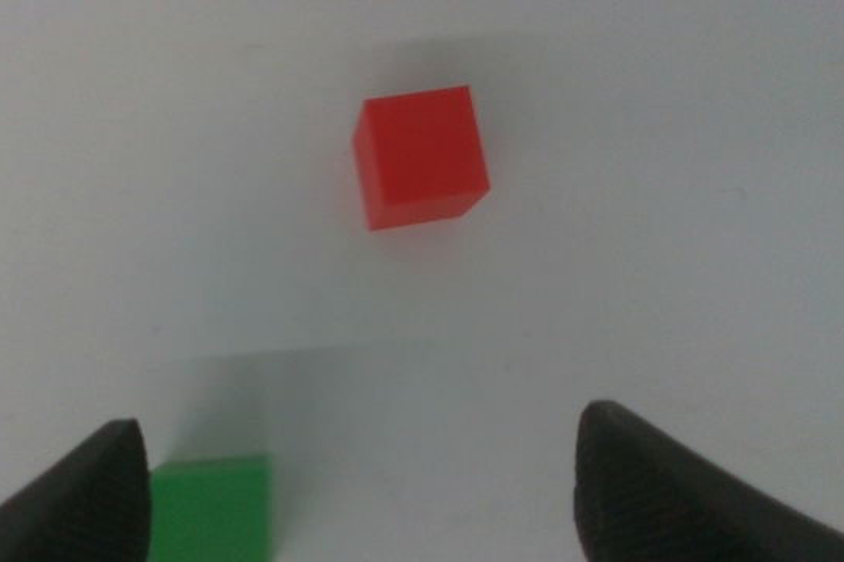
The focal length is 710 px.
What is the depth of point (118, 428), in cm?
10.7
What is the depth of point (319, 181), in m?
0.353
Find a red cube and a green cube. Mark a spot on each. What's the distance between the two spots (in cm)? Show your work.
Red cube: pixel (424, 156), depth ~ 30.8 cm
Green cube: pixel (210, 503), depth ~ 27.6 cm
Offset across the image ~ 16.6 cm
Depth offset = 30.8 - 27.6 = 3.2 cm
Straight-line distance = sqrt(offset across the image**2 + depth offset**2) = sqrt(16.6**2 + 3.2**2) = 16.9 cm
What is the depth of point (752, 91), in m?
0.384
